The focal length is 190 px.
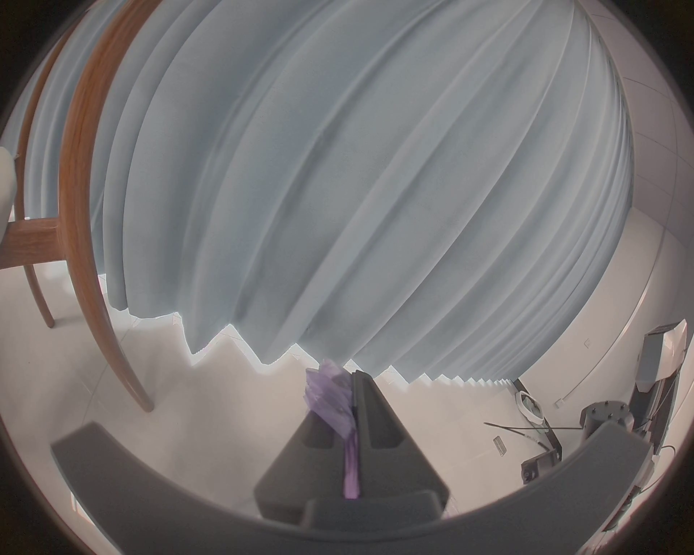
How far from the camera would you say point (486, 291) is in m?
0.542

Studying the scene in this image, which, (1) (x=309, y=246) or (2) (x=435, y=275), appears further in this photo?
(2) (x=435, y=275)

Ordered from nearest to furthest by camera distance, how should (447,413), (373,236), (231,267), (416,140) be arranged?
1. (416,140)
2. (231,267)
3. (373,236)
4. (447,413)

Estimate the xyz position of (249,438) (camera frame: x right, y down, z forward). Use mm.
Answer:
(-211, 345, 295)

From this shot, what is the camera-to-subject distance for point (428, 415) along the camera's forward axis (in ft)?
2.046

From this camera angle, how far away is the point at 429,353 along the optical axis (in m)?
0.638

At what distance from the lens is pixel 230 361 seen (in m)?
0.409

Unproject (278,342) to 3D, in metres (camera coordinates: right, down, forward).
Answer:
(-0.162, 0.152, 0.409)

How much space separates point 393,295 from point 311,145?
34.4cm

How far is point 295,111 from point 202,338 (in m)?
0.475

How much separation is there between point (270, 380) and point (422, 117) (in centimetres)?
65.2

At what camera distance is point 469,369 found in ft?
2.949

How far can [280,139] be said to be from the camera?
0.730 ft

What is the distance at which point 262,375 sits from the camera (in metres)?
0.438

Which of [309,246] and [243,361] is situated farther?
[243,361]

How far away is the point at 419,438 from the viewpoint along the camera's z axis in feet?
1.671

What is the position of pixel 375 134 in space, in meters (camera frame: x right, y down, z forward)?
(0.046, -0.238, 0.261)

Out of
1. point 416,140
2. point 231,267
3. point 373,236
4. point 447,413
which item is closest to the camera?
point 416,140

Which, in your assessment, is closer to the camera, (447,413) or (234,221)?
(234,221)

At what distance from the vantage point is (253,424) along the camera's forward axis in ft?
1.065

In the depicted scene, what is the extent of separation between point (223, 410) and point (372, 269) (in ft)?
1.531

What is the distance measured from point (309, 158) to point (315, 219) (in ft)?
0.388

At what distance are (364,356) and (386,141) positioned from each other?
59.3 cm
